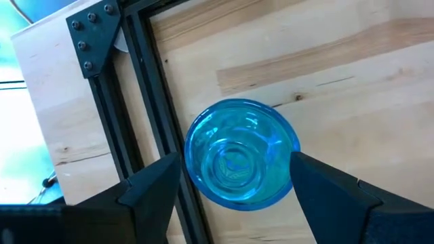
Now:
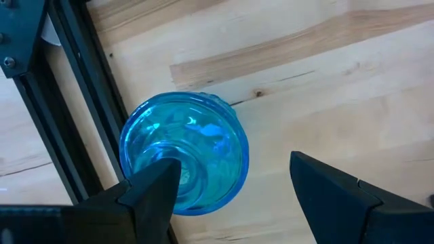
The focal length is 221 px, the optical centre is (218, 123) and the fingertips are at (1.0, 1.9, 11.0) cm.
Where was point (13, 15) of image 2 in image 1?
[95, 28]
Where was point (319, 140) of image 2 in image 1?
[359, 145]
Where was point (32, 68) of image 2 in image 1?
[104, 71]
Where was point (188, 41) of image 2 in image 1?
[234, 49]
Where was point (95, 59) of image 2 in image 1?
[154, 64]
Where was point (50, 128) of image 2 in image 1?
[112, 124]
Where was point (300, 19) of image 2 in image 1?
[340, 28]
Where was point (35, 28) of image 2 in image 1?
[110, 38]
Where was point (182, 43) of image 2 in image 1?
[229, 51]
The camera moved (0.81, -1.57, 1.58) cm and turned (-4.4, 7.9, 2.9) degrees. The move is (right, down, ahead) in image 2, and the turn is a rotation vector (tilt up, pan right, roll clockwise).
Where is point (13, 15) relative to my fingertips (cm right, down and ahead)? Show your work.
Match in image 1: (95, 28)
Lens distortion: small
With the camera's turn undone = (95, 28) rotated by (4.4, -7.9, -2.9) degrees = (39, 5)
Disparity in x = 39 − 13 = 26 px
Pixels from centre = 39 − 218 = -179 px
Depth = (focal length × move right − pixels from centre × move ahead) / disparity = (221 × 0.81 − (-179) × 1.58) / 26 = (179.01 − (-282.82)) / 26 = 461.83 / 26 = 17.8 cm
Right of the camera ≈ -16.7 cm
Down from the camera ≈ -8.8 cm
From the fingertips = (right, down, depth) − fingertips = (-16.7, -8.8, 17.8) − (1.0, 1.9, 11.0) = (-17.7, -10.7, 6.8) cm
Between the fingers? no
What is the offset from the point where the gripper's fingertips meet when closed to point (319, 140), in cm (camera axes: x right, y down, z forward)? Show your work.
Match in image 1: (359, 145)
Lens distortion: small
With the camera's turn undone = (359, 145) rotated by (4.4, -7.9, -2.9) degrees = (319, 121)
Disparity in y = 121 − 140 = -19 px
Pixels from centre = 121 − 123 = -2 px
Depth = (focal length × move down − pixels from centre × move ahead) / disparity = (221 × (-1.57) − (-2) × 1.58) / (-19) = (-346.97 − (-3.16)) / (-19) = -343.81 / (-19) = 18.1 cm
Right of the camera = (x − centre x) × depth / focal length = (319 − 218) × 18.1 / 221 = 8.3 cm
Down from the camera = (y − centre y) × depth / focal length = (140 − 123) × 18.1 / 221 = 1.4 cm
From the fingertips = (right, down, depth) − fingertips = (8.3, 1.4, 18.1) − (1.0, 1.9, 11.0) = (7.3, -0.5, 7.1) cm
Between the fingers? no
